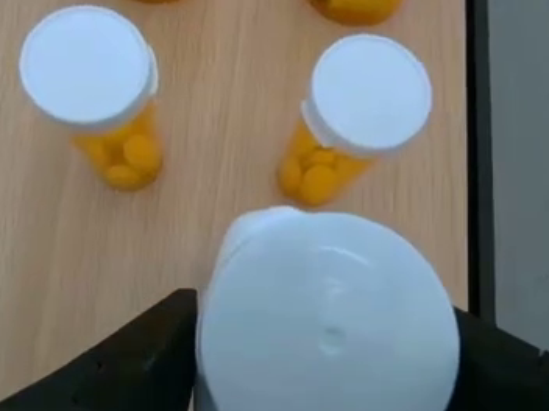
- As seen in the photo, which lies farther from the camera: the white cap located at x=325, y=346 or pixel x=546, y=53? Answer in a sentence.
- Comparing the white cap located at x=325, y=346 with pixel x=546, y=53, the object at greater depth is pixel x=546, y=53.
- Looking at this photo, is pixel x=286, y=324 farther from the camera than pixel x=541, y=75? Answer yes or no.
- no
- Pixel x=337, y=224 is it farther from camera than pixel x=44, y=168? Answer yes or no.
- no
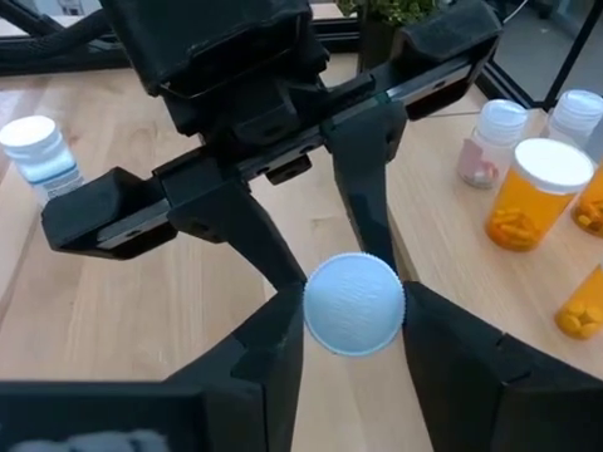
- As seen in the photo, which lies farther from the camera: the white cap located at x=354, y=301 or pixel x=338, y=419? Answer in a sentence.
- Comparing the white cap located at x=354, y=301 with pixel x=338, y=419, the object at greater depth is pixel x=338, y=419.
- Looking at this photo, is pixel x=162, y=181 farther from the camera than pixel x=347, y=237? Answer yes or no.
- no
- Pixel x=506, y=389 is it farther from camera than pixel x=544, y=187? Answer yes or no.
- no
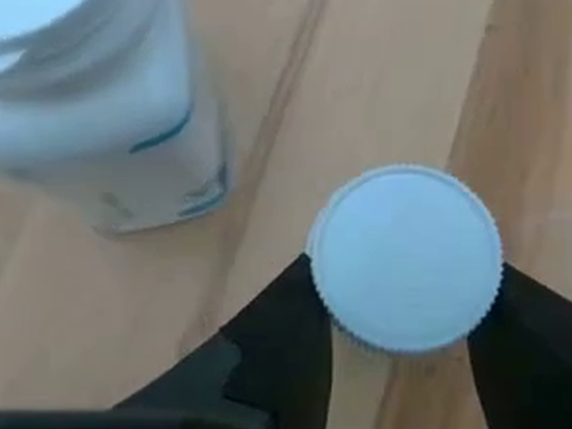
- As seen in the photo, which lies farther from the camera: pixel x=516, y=181 or pixel x=369, y=255? Answer in a sentence.
- Comparing pixel x=516, y=181 with pixel x=369, y=255, the object at greater depth is pixel x=516, y=181.
- Looking at this photo, is the small bottle located at x=406, y=261 farther from the camera than pixel x=419, y=144? Answer yes or no.
- no
- Pixel x=202, y=156 is it farther from camera than pixel x=379, y=297? Answer yes or no.
- yes
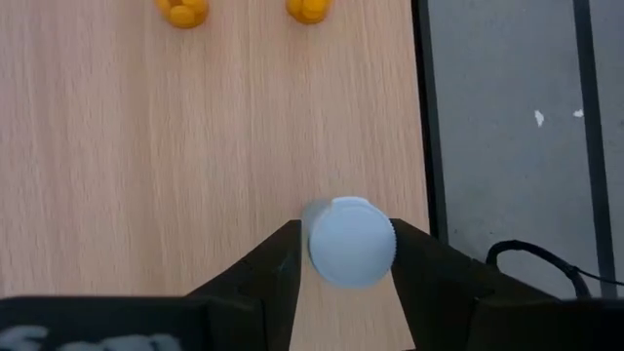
- As seen in the photo, which lies farther from the camera: the white-capped bottle located at x=352, y=242 or pixel x=492, y=198? Answer in a sentence.
- Comparing the white-capped bottle located at x=352, y=242 with pixel x=492, y=198, the object at greater depth is pixel x=492, y=198.
- Looking at this photo, is pixel x=322, y=169 farther from the camera than pixel x=446, y=63? Answer yes or no.
- no
- Pixel x=321, y=178 is it farther from camera than pixel x=595, y=186? Answer yes or no.
- no
